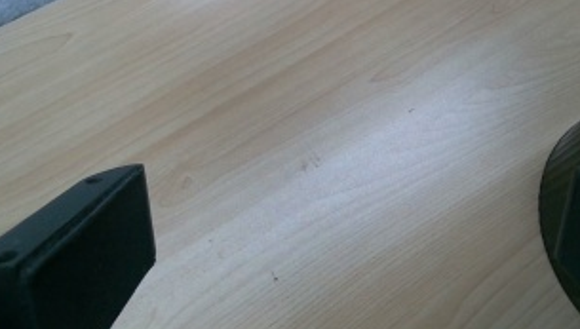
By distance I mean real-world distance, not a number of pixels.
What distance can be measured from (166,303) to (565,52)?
35.2 cm

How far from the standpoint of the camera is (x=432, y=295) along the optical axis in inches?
10.31

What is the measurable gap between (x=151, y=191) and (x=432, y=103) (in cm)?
21.5

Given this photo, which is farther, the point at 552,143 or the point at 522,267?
the point at 552,143

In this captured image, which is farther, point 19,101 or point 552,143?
point 19,101

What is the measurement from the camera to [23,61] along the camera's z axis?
33.7 cm

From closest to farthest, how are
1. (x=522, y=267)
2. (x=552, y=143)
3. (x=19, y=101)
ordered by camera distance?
(x=522, y=267) → (x=552, y=143) → (x=19, y=101)

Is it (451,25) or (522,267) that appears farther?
(451,25)

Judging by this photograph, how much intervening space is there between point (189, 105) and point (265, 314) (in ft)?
0.528

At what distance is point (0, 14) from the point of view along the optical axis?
1.149m

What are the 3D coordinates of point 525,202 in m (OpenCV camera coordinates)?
(0.165, 0.027, 0.277)

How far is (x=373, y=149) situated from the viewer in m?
0.296

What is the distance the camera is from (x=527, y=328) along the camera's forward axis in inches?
9.89

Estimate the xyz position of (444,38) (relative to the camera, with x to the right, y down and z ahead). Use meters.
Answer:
(0.124, -0.101, 0.324)

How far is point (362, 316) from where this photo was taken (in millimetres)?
261

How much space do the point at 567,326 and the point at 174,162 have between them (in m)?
0.284

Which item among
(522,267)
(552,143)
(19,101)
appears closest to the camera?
(522,267)

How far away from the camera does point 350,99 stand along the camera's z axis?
12.23 inches

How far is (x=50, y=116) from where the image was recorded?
0.319 m

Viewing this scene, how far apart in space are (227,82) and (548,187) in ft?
0.794

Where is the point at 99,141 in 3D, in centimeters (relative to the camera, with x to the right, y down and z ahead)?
(-13.8, -1.7, 31.0)

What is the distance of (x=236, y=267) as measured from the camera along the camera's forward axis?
275 millimetres

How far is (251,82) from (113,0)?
143 mm
